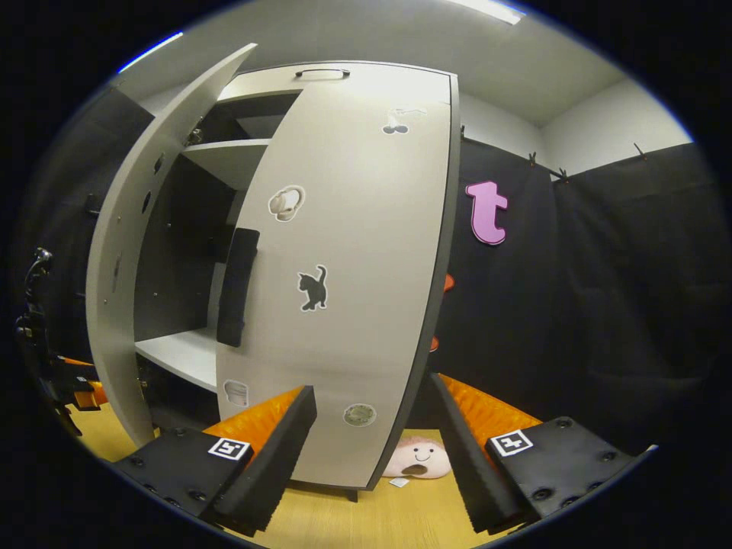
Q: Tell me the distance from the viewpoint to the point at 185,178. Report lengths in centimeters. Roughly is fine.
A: I'd say 38 cm.
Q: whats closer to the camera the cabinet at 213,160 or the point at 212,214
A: That would be the cabinet at 213,160.
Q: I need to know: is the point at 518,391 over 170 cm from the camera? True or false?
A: False
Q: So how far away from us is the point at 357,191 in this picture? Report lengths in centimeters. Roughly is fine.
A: The depth is 29 cm.
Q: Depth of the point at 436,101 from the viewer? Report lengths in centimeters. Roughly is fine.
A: 32 cm, roughly.
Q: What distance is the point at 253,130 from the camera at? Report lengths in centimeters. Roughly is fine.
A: Its depth is about 49 cm.
